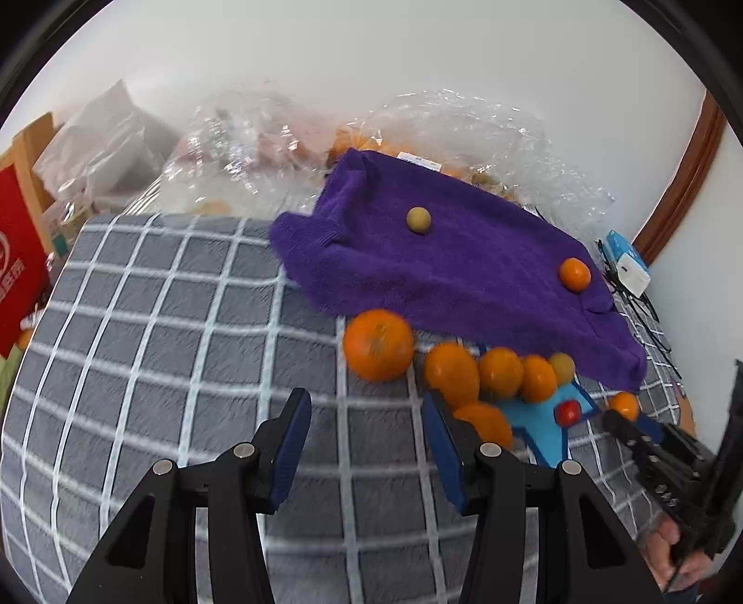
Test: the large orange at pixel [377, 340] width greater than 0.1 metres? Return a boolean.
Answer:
False
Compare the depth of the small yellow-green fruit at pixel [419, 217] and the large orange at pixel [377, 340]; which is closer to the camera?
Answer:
The large orange.
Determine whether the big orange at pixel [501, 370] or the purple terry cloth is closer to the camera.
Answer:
The big orange.
